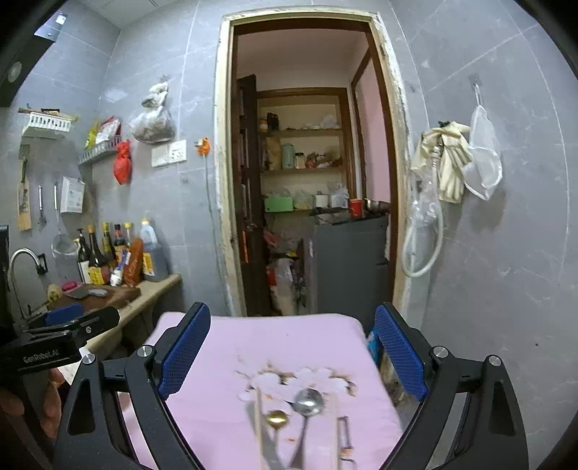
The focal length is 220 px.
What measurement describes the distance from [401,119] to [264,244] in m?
1.37

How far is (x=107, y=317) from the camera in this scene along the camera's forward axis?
0.417 feet

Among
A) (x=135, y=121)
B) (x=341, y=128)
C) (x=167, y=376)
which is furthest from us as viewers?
(x=341, y=128)

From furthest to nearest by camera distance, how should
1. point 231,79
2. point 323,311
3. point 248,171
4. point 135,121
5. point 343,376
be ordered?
point 248,171, point 323,311, point 231,79, point 135,121, point 343,376

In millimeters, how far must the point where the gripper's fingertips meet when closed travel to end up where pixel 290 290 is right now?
1684

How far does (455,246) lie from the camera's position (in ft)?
2.03

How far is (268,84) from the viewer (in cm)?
175.1

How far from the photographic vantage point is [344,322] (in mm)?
469

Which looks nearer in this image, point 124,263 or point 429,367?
point 429,367

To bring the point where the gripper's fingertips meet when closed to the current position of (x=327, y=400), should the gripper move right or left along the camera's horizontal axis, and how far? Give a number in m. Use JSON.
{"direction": "right", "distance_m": 0.054}

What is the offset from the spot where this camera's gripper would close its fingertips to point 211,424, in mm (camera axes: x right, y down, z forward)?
(-112, 220, 91)

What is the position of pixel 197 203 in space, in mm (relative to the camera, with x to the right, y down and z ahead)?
(-355, -153, 790)

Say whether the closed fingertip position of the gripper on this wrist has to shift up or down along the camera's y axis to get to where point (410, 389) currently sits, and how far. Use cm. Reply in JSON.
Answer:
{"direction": "down", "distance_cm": 2.3}

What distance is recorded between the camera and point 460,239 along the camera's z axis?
1.936ft

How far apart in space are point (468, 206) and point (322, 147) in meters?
1.71

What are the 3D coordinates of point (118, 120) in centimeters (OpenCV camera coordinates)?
(-80.8, -57.6, 68.5)

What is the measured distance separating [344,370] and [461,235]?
59.4cm

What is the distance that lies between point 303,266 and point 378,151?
1046mm

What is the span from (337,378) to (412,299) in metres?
0.68

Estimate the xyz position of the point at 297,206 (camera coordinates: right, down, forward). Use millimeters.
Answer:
(64, -327, 2005)

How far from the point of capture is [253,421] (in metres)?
0.23

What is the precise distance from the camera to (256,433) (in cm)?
21.2

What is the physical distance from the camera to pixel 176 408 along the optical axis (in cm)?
23.9

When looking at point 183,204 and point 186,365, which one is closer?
point 186,365

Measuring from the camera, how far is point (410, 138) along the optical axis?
2.327 feet

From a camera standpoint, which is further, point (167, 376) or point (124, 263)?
point (124, 263)

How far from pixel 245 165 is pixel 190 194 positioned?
2.810 feet
